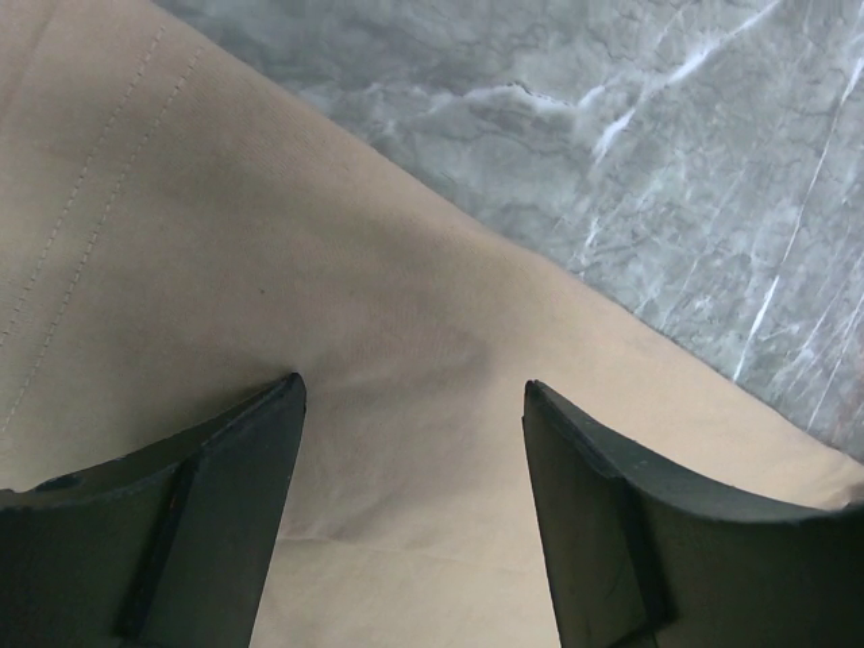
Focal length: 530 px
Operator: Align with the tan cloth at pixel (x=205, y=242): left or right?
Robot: left
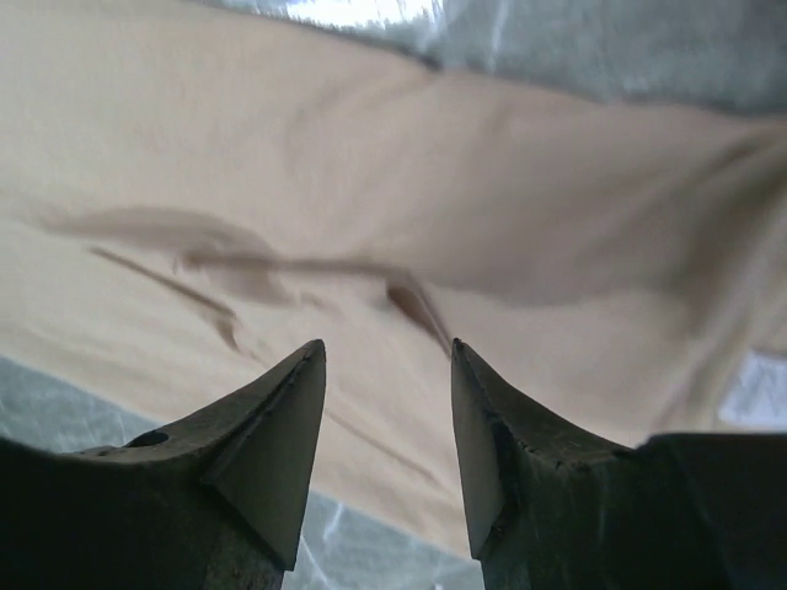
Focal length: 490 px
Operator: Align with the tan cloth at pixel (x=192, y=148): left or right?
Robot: left
